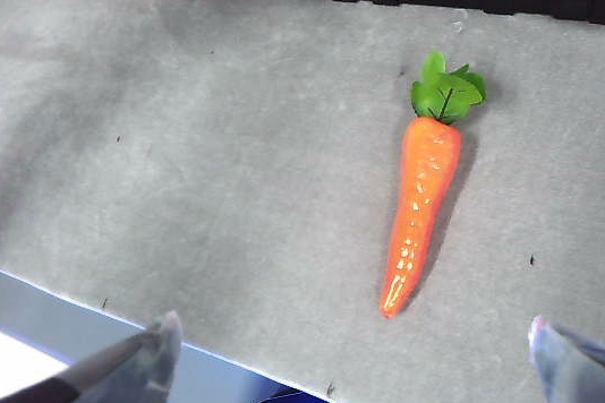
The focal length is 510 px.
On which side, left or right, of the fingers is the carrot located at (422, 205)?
Right.
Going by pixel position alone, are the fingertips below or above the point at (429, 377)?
Above.
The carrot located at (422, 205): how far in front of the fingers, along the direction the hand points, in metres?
0.217 m.
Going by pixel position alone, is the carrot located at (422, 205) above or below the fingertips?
Above.
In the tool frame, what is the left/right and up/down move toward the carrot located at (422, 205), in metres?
0.043 m right, 0.036 m down.
